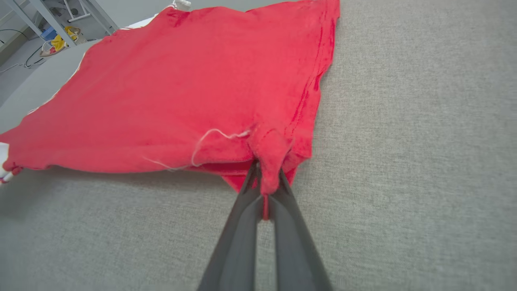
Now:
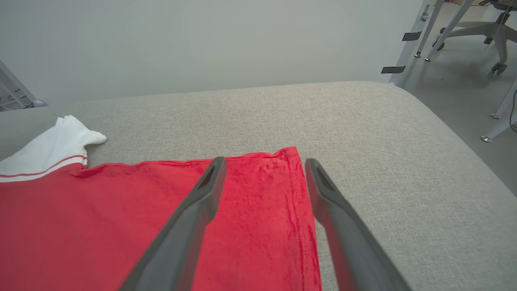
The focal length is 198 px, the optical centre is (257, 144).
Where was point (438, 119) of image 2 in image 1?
out of view
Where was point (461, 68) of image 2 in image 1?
out of view
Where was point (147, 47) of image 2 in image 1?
out of view
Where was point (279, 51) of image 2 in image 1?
out of view
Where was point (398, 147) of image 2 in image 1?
out of view
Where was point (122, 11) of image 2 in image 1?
out of view
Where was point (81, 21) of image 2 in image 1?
out of view
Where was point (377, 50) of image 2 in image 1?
out of view
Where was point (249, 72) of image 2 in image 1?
out of view
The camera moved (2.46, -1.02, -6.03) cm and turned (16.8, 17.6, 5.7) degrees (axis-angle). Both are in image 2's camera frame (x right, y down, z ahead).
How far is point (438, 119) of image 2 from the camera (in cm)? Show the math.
Match in image 1: out of view, so can't triangulate
Depth by eye ≈ 31.5 cm
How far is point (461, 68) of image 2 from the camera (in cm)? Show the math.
Match in image 1: out of view, so can't triangulate
Depth by eye ≈ 121.6 cm
